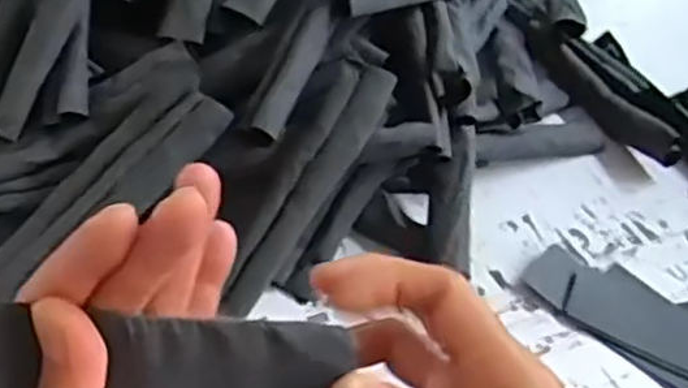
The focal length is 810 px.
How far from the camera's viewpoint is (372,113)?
1.789 ft

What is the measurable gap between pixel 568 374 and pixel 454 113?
0.617 feet

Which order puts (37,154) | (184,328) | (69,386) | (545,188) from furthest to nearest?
1. (545,188)
2. (37,154)
3. (184,328)
4. (69,386)

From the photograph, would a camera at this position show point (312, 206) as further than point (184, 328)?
Yes

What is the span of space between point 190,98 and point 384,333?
249mm

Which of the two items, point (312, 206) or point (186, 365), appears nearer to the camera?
point (186, 365)

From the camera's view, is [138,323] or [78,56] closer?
[138,323]

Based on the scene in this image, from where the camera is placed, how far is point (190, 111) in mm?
525

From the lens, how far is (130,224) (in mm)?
228

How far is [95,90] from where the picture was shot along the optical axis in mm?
563

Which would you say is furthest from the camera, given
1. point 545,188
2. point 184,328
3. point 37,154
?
point 545,188

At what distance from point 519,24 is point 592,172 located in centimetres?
18.6

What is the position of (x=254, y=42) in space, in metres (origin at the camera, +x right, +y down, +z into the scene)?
(-0.065, -0.109, 0.569)

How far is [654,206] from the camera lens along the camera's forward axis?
0.674m

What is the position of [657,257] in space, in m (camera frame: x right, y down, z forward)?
(0.230, 0.044, 0.643)

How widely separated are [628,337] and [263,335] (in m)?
0.389

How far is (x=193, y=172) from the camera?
260 mm

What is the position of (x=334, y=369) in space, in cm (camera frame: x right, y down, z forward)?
(-0.4, 5.6, 27.2)

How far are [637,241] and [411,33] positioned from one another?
0.762 feet

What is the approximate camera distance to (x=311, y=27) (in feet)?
1.834

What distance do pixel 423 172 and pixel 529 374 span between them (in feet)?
1.039

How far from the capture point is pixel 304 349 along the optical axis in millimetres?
270

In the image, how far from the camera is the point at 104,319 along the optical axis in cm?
24.3
